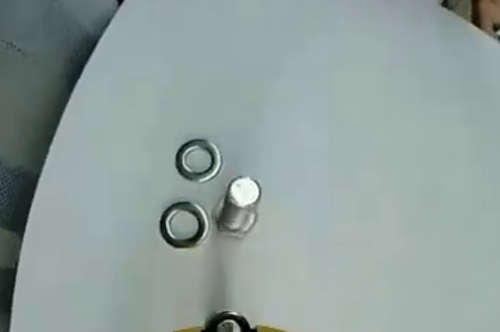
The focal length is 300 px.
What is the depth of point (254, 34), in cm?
28.2
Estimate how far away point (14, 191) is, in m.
0.235
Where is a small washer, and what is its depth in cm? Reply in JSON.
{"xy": [196, 145], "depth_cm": 23.8}
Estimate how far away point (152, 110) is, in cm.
24.9
